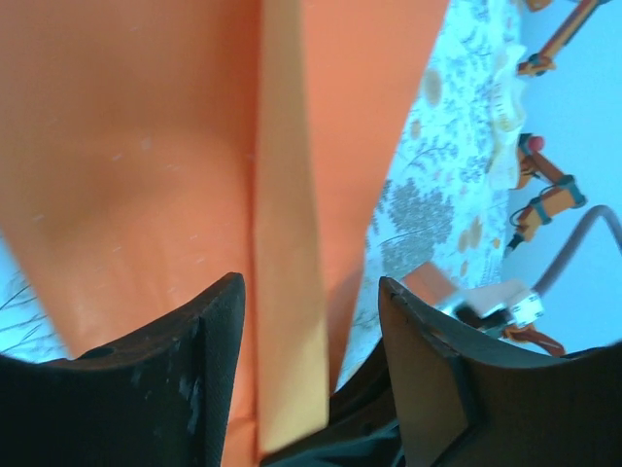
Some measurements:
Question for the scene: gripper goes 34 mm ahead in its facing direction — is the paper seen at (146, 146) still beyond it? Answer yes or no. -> yes
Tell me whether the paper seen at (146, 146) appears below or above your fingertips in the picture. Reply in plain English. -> The paper seen at (146, 146) appears above the fingertips in the picture.
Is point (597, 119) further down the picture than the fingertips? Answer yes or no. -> No.
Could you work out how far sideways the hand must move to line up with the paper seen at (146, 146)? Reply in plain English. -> Just about 85 mm left.
